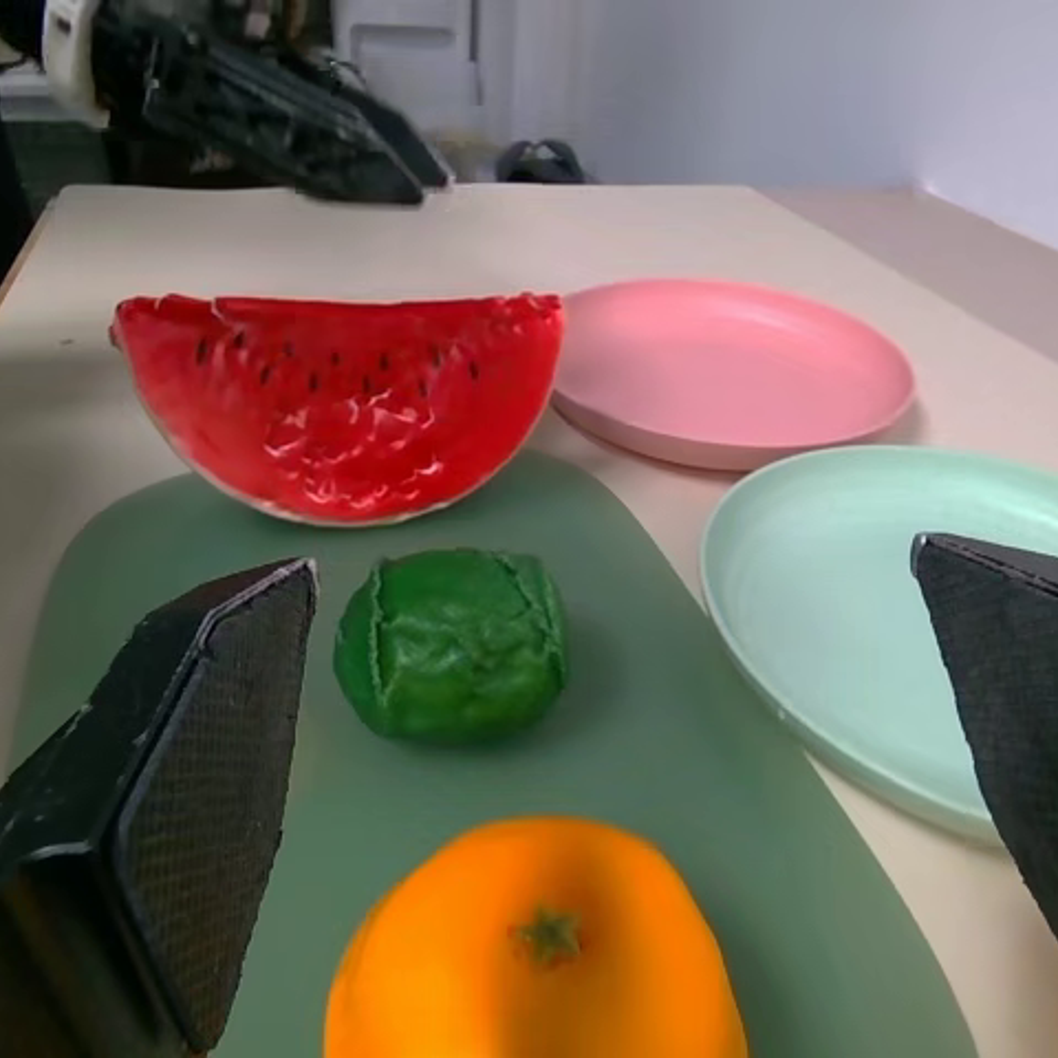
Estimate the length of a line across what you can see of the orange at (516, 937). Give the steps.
True size ≈ 6.6 cm
Endpoints: (353, 937), (715, 937)
Apparent size = 715 - 353 = 362 px
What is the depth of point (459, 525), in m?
0.332
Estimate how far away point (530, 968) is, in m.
0.142
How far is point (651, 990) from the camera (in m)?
0.143
